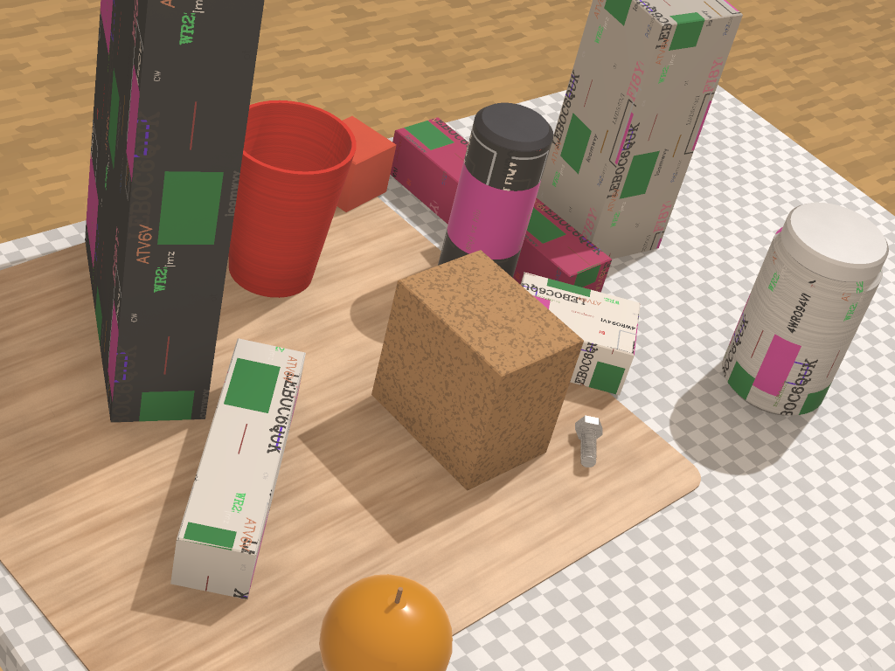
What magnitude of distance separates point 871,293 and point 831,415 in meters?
0.109

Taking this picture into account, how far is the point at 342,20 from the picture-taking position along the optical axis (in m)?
3.006

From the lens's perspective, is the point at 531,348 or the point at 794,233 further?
the point at 794,233

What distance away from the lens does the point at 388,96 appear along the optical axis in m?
2.836

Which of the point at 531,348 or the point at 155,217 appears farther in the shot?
the point at 531,348

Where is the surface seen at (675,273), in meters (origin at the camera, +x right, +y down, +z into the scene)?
(0.169, -0.046, 1.175)

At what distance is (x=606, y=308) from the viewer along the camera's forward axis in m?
1.062

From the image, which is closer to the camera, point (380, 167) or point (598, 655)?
point (598, 655)

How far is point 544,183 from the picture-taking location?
1.179 metres

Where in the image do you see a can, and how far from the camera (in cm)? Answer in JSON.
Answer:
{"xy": [498, 184], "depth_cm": 103.3}

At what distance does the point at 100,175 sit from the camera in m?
0.971

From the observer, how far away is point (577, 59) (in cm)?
111.5

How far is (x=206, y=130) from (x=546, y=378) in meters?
0.254

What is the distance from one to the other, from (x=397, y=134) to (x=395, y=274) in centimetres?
12.8

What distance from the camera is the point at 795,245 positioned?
39.41 inches

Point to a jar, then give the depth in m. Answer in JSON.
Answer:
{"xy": [805, 308], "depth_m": 1.011}

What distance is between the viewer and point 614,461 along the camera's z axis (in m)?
1.005

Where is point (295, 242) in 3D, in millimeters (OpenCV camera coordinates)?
(-98, -60, 1026)

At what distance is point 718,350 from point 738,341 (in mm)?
50
